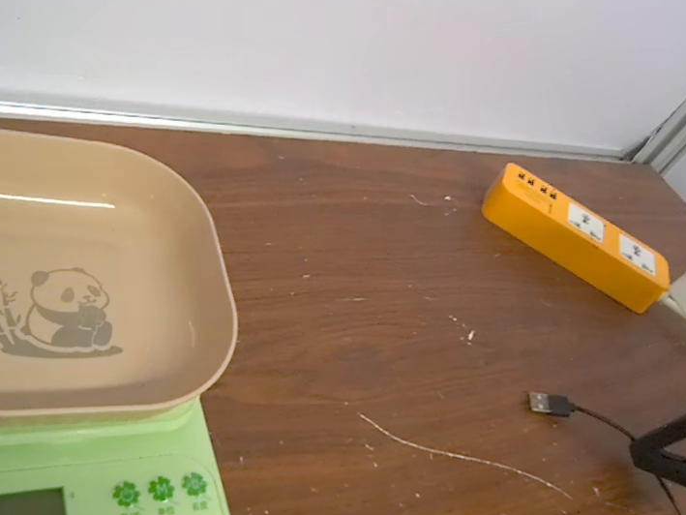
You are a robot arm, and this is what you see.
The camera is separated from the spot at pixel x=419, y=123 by 65 cm.
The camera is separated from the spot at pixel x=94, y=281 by 30 cm.
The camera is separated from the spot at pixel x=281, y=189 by 49 cm.
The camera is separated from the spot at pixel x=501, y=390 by 45 cm.
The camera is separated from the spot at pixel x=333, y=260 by 46 cm.
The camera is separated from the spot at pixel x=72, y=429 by 25 cm.
